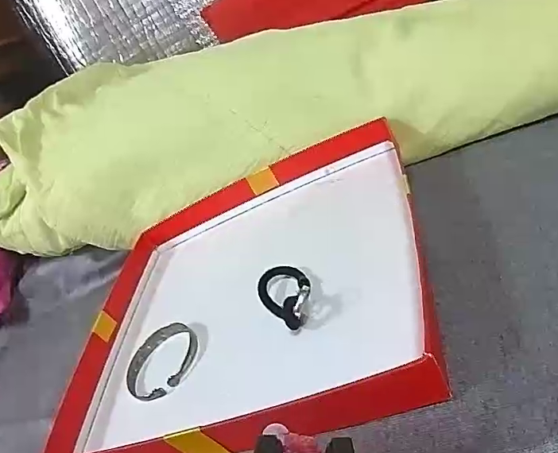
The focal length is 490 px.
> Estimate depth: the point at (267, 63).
43.8 centimetres
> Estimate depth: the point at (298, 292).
29.5 centimetres
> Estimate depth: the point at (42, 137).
55.8 centimetres
